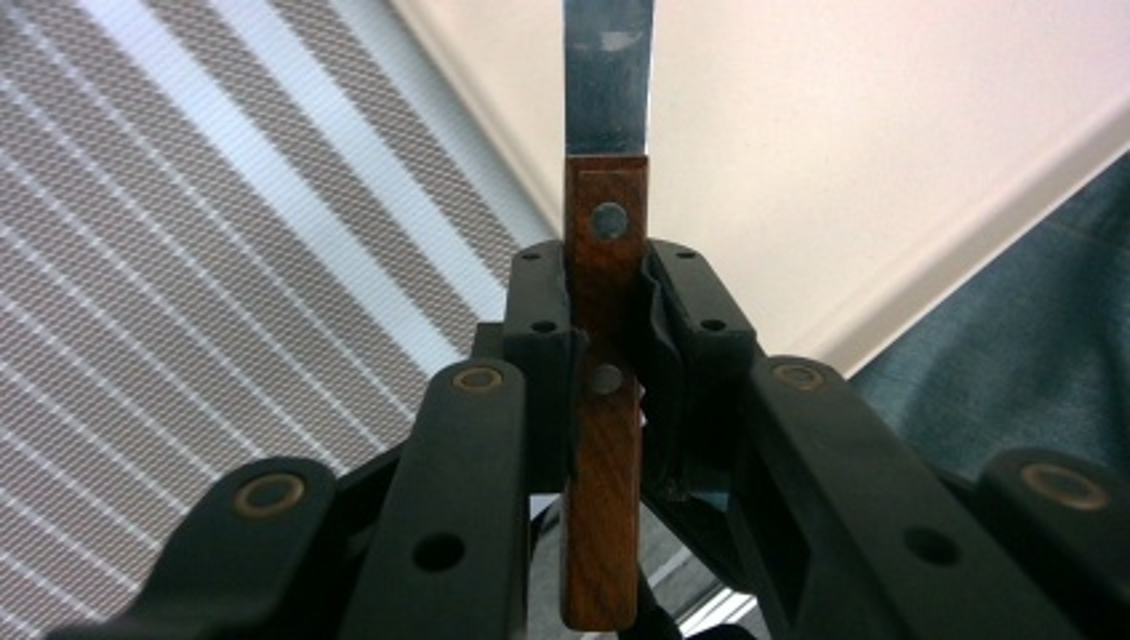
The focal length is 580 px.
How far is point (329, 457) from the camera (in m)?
0.165
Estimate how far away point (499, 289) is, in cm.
16.9
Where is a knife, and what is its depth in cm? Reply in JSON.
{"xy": [606, 25], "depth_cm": 8.8}
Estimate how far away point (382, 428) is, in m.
0.167
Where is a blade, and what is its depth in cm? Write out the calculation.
Position in the image: (606, 97)
Edges: (566, 77), (648, 77)
Apparent size = 648 − 566 = 82 px
True size ≈ 1.3 cm
Depth = focal length × true size ÷ apparent size = 580 × 1.3 ÷ 82 = 9.2 cm
